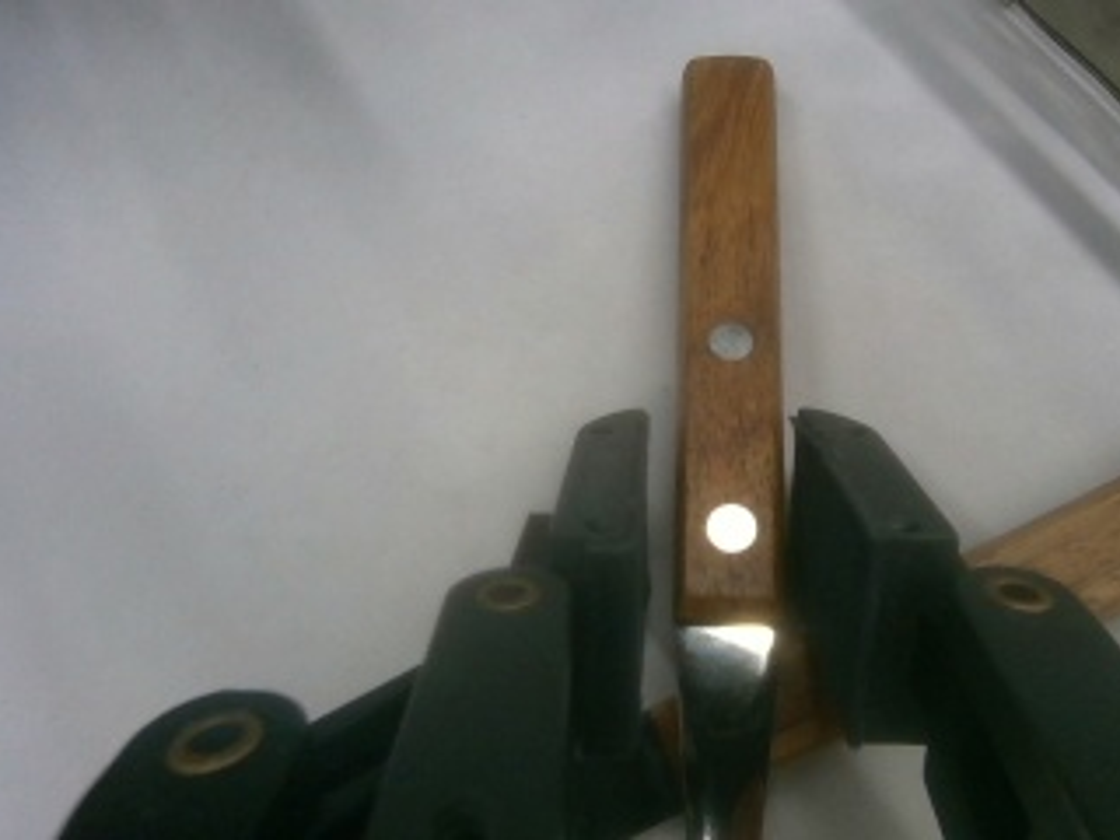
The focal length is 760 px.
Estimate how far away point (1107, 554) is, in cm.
9.7
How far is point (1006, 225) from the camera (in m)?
0.130
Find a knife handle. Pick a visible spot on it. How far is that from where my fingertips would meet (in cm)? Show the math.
Where the fingertips would meet: pixel (713, 464), depth ≈ 11.2 cm
Knife handle: pixel (729, 498), depth ≈ 8.2 cm
Ahead = object depth − fingertip depth = 8.2 − 11.2 = -3.0 cm
Right of the fingertips ≈ -0.1 cm
Down from the fingertips ≈ 0.2 cm
Straight-line distance = √(ahead² + right² + down²) = √((-3.0)² + (-0.1)² + 0.2²) = 3.0 cm
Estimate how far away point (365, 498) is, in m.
0.114
